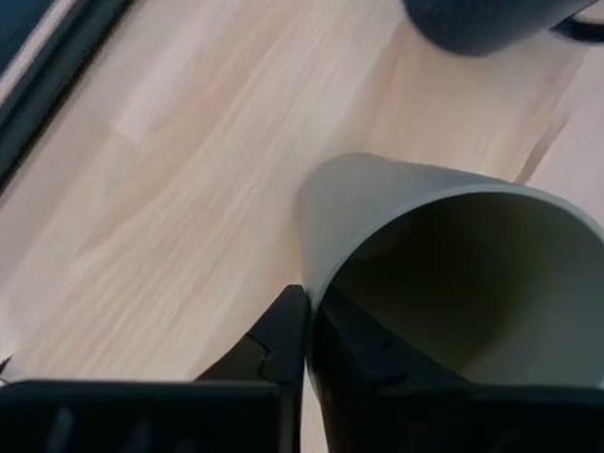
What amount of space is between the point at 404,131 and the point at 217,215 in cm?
12.0

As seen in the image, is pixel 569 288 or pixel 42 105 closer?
pixel 569 288

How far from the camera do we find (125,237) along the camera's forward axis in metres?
0.214

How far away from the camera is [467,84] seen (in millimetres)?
252

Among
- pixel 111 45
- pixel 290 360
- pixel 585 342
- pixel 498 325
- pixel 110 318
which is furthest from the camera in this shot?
pixel 111 45

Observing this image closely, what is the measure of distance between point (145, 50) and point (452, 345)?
23.7cm

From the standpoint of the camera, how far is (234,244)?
8.91 inches

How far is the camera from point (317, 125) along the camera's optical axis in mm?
234

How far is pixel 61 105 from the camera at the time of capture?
9.40 inches

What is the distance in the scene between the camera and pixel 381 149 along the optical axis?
242 millimetres

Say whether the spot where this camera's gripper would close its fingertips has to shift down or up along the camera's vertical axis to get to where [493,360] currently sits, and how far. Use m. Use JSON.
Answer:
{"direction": "down", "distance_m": 0.022}

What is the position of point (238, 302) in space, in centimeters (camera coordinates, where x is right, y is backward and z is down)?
(-3.6, -22.8, 4.3)

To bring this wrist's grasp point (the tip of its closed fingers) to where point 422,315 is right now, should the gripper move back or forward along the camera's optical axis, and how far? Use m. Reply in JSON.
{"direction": "forward", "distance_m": 0.058}

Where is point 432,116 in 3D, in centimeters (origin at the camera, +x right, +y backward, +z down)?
(7.7, -24.8, -6.5)

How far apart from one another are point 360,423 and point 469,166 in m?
0.220

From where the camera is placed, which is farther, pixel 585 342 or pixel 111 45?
pixel 111 45

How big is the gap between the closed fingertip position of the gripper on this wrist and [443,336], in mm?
69

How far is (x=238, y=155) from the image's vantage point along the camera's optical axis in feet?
0.739

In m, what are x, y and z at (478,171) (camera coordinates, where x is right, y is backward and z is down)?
(0.106, -0.255, -0.033)

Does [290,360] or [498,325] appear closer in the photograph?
[290,360]

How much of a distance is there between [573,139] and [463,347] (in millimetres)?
254

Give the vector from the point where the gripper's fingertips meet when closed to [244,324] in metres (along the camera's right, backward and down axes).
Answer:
(-0.034, -0.120, 0.035)

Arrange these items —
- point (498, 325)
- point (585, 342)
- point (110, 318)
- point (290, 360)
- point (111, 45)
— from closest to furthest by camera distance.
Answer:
point (290, 360)
point (585, 342)
point (498, 325)
point (110, 318)
point (111, 45)

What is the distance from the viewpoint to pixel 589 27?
0.233 meters

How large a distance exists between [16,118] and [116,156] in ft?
0.193

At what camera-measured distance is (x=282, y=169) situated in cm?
23.0

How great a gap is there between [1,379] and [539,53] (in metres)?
0.363
